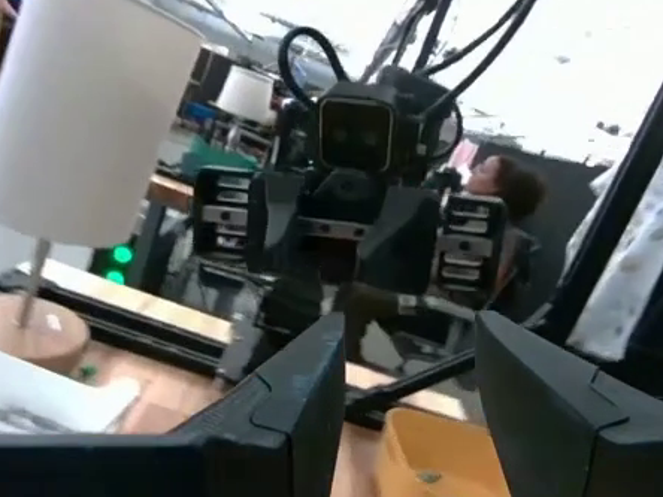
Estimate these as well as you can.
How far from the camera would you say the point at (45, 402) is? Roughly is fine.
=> Relative to the camera, the point at (45, 402) sits at a depth of 48 cm.
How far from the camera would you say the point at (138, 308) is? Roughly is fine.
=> Relative to the camera, the point at (138, 308) sits at a depth of 76 cm.
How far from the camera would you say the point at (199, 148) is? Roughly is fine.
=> Relative to the camera, the point at (199, 148) sits at a depth of 196 cm.
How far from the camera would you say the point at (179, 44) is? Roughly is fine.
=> Relative to the camera, the point at (179, 44) sits at a depth of 48 cm.
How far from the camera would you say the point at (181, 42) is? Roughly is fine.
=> Relative to the camera, the point at (181, 42) sits at a depth of 48 cm.
